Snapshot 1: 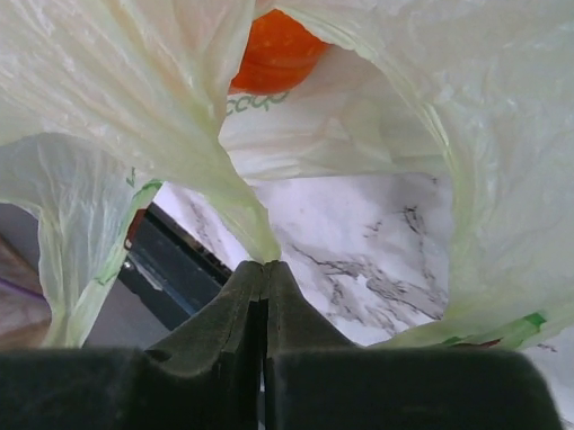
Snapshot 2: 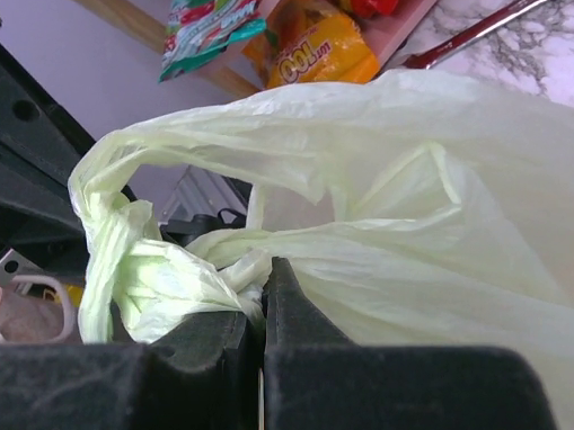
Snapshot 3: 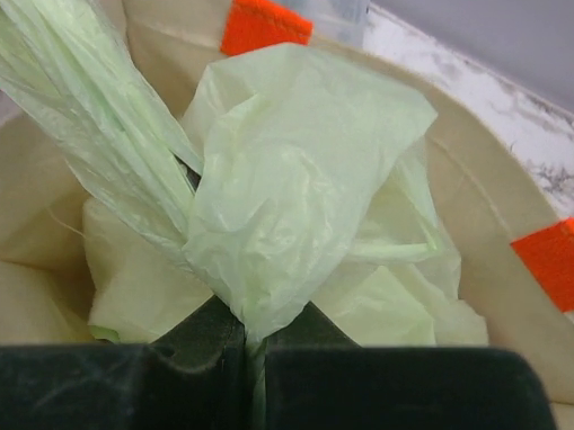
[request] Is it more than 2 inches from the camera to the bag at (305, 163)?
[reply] yes
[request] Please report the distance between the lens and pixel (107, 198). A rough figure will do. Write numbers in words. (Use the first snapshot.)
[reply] eight inches
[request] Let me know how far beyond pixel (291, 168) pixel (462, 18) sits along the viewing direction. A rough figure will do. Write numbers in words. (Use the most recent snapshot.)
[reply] sixteen inches
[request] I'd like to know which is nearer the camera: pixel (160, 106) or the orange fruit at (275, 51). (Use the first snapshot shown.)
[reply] pixel (160, 106)
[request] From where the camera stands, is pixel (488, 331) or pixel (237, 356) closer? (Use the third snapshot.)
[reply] pixel (237, 356)
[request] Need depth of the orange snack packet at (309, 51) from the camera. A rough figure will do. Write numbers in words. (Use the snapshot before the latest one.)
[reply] twenty inches
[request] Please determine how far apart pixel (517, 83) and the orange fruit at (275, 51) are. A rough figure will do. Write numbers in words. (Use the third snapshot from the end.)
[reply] three inches
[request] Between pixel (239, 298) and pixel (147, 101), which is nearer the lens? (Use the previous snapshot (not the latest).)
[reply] pixel (239, 298)
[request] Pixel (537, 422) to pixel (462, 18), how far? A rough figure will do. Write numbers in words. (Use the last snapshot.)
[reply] twenty-three inches
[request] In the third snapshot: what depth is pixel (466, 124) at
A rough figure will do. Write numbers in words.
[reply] eight inches
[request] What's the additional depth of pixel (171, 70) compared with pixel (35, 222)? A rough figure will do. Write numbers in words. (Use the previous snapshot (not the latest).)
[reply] ten inches
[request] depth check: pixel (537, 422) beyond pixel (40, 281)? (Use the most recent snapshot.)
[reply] no
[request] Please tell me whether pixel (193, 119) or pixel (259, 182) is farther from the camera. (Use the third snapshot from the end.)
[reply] pixel (259, 182)
